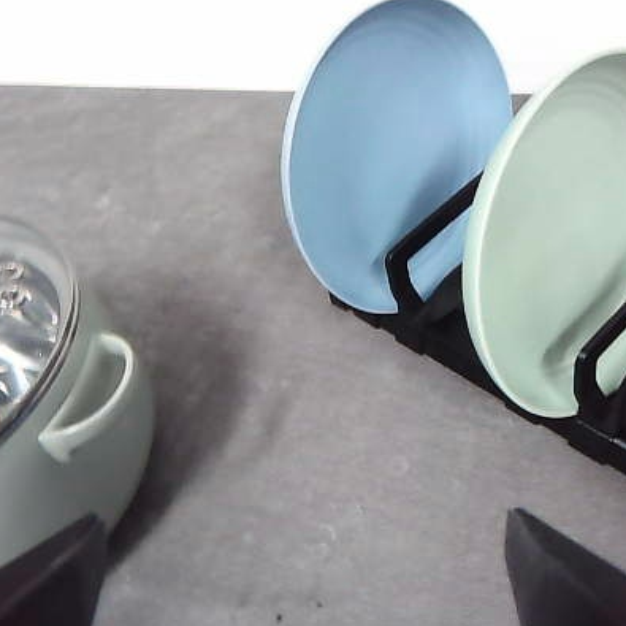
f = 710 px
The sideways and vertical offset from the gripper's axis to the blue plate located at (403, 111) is 67 mm right and 56 mm up.
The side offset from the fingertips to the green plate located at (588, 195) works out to 165 mm right.
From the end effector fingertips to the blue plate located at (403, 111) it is 422 mm.
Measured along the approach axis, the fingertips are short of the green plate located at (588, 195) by 321 mm.
